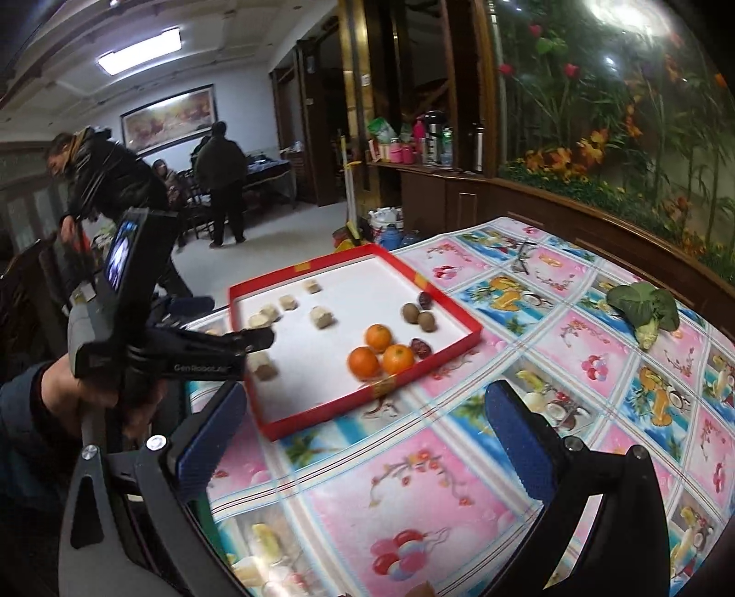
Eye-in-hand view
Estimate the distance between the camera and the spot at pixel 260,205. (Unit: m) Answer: 3.72
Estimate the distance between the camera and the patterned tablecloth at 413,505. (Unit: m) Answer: 0.17
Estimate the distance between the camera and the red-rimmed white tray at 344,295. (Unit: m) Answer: 0.40
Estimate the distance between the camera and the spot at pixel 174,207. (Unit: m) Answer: 2.97
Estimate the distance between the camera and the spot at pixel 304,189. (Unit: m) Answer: 3.70
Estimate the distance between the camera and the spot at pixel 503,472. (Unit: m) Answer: 0.18
